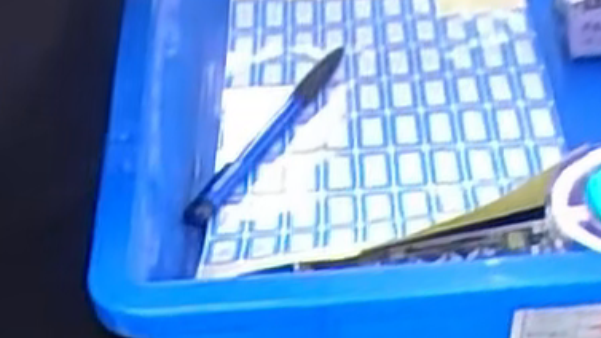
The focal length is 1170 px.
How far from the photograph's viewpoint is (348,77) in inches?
22.03

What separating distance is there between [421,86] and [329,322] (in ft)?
0.713

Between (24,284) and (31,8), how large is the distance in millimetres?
124

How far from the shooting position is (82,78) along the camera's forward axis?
1.719ft

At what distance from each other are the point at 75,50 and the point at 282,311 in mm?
212

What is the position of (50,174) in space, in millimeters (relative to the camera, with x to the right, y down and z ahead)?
(-101, 3, 489)

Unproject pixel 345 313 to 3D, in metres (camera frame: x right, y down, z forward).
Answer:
(0.014, 0.044, 0.360)

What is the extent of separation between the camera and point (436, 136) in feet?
1.721

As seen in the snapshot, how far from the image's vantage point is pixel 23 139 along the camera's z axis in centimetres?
48.5

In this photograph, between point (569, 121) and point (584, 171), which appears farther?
point (569, 121)

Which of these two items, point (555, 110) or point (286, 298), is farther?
point (555, 110)

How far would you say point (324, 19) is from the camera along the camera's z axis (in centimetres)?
61.2

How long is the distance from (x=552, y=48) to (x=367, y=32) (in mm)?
94

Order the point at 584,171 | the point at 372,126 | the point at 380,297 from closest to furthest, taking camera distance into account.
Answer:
1. the point at 380,297
2. the point at 584,171
3. the point at 372,126

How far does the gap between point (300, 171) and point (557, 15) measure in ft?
0.570

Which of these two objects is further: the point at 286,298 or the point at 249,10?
the point at 249,10

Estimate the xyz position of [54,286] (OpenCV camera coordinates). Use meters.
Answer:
(-0.096, 0.046, 0.469)

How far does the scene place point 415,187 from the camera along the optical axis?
1.622ft

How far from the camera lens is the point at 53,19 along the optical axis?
0.527 metres

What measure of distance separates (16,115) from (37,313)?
3.18 inches

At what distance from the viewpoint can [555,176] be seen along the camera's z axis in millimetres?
405

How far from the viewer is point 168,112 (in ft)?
1.870

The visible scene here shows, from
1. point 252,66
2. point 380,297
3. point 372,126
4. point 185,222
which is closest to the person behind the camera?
point 380,297
